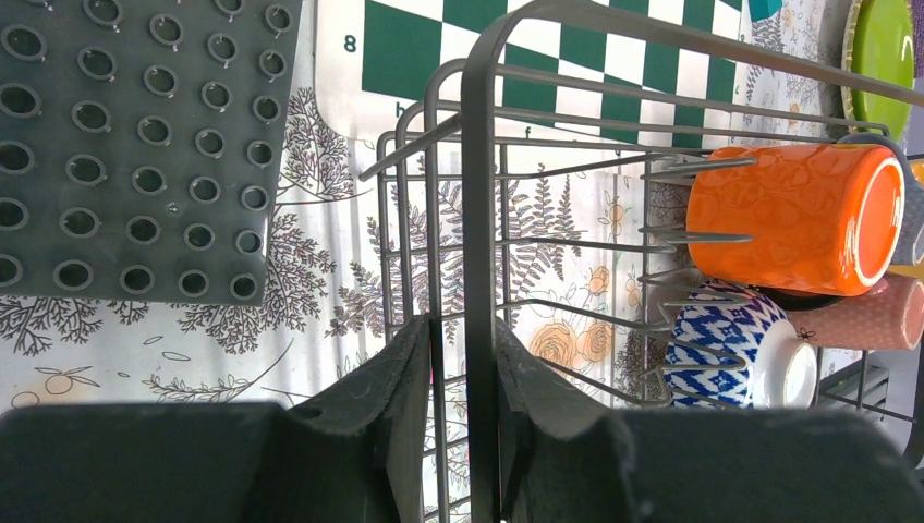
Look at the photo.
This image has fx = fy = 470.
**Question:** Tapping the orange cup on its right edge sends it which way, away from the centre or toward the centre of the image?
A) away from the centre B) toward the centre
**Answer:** B

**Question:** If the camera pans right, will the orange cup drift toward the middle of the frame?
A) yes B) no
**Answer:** A

